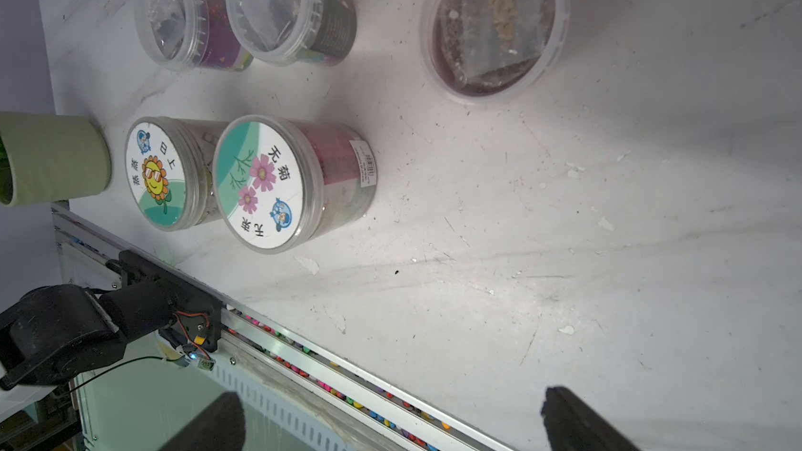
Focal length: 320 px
(1) What does the arm have to do, in the gripper's frame, to bring its fingertips to the sunflower-lidded jar seen at (157, 173)?
Solution: 18.3 cm left; 1.0 cm up; 17.5 cm forward
(2) Quick one: lateral offset from the jaws to the blossom-lidded jar seen at (261, 182)?
Solution: 8.3 cm left
(3) Approach-axis distance from fingertips to the blossom-lidded jar seen at (261, 182), please.
Solution: 12.8 cm
